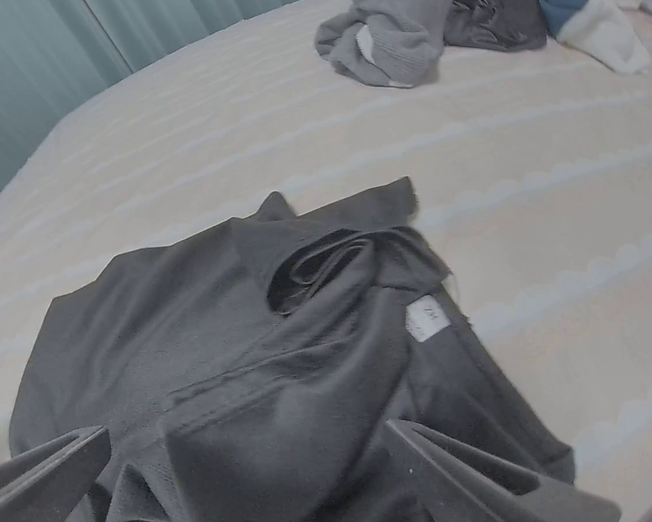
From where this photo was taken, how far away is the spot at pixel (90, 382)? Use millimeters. 144 millimeters
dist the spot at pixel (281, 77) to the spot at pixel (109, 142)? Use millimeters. 345 millimeters
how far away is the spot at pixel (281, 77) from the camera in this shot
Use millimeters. 396 millimeters
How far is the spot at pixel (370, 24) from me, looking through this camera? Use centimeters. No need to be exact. 30 centimeters
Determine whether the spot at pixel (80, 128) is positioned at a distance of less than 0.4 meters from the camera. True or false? false
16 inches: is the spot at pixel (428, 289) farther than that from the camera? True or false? false
